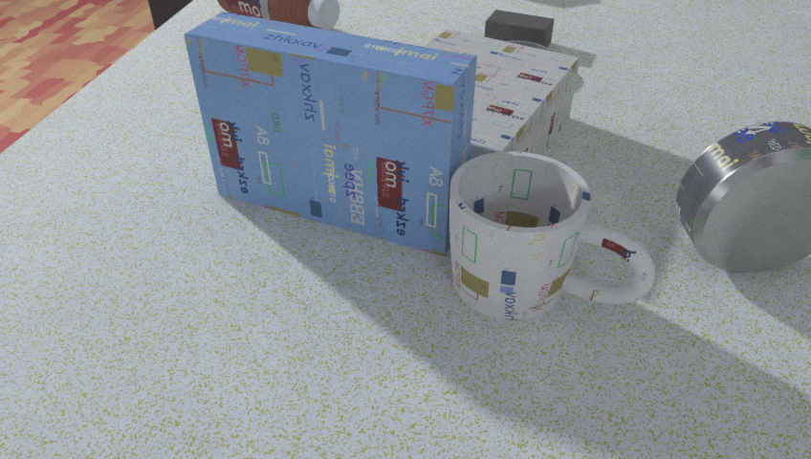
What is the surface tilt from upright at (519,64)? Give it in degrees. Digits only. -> 90
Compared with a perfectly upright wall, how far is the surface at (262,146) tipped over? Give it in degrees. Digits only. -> 0
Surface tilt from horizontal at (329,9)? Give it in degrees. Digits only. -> 90
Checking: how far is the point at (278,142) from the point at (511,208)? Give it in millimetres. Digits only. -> 142
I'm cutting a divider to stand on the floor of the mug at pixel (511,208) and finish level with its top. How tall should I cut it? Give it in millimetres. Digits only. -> 56
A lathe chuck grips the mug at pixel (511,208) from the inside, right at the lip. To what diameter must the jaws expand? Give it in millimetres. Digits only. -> 63
